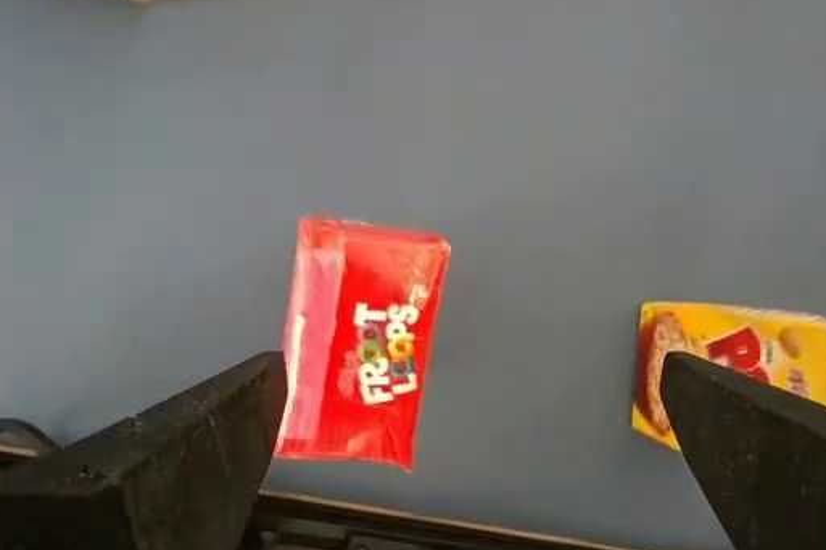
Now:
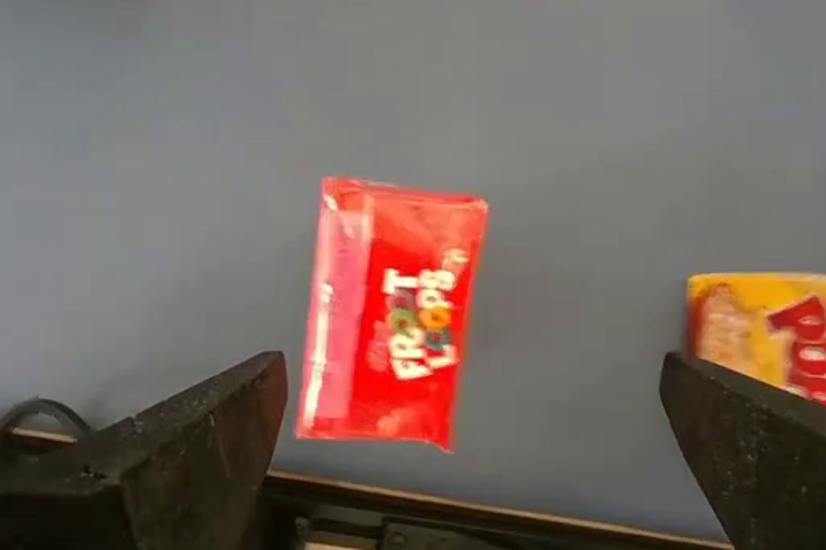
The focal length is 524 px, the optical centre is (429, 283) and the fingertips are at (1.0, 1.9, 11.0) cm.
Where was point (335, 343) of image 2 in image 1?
[308, 370]
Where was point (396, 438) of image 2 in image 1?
[363, 458]
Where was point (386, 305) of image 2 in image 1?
[356, 336]
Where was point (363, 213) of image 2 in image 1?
[336, 251]
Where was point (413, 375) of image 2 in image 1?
[379, 400]
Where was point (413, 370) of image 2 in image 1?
[378, 396]
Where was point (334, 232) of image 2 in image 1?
[309, 268]
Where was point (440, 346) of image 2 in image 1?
[404, 374]
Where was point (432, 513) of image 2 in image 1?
[394, 527]
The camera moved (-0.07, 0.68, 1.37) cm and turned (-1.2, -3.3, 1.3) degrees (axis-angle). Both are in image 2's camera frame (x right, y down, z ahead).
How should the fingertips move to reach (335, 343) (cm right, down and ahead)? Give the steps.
Match in image 1: (308, 370)
Lens distortion: small
With the camera's turn undone = (308, 370) rotated by (1.2, 3.3, -1.3) degrees = (342, 360)
Parallax in y = 360 − 343 = 17 px
Pixels from centre = 360 − 283 = 77 px
Depth = (focal length × move down − pixels from centre × move ahead) / parallax = (524 × 0.68 − 77 × 1.37) / 17 = (356.32 − 105.49) / 17 = 250.83 / 17 = 14.8 cm
Right of the camera = (x − centre x) × depth / focal length = (335 − 429) × 14.8 / 524 = -2.7 cm
Down from the camera = (y − centre y) × depth / focal length = (343 − 283) × 14.8 / 524 = 1.7 cm
Offset = (right, down, depth) − fingertips = (-2.7, 1.7, 14.8) − (1.0, 1.9, 11.0) = (-3.7, -0.2, 3.8) cm
Would the fingertips close on that exact spot? no
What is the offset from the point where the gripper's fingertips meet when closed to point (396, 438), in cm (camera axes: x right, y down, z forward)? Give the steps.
Match in image 1: (363, 458)
Lens distortion: small
With the camera's turn undone = (363, 458) rotated by (1.2, 3.3, -1.3) degrees = (398, 446)
Parallax in y = 446 − 438 = 8 px, too small to triangulate
Estimated depth ≈ 14.2 cm
Right of the camera = (x − centre x) × depth / focal length = (396 − 429) × 14.2 / 524 = -0.9 cm
Down from the camera = (y − centre y) × depth / focal length = (438 − 283) × 14.2 / 524 = 4.2 cm
Offset = (right, down, depth) − fingertips = (-0.9, 4.2, 14.2) − (1.0, 1.9, 11.0) = (-1.9, 2.3, 3.2) cm
Would the fingertips close on that exact spot? no
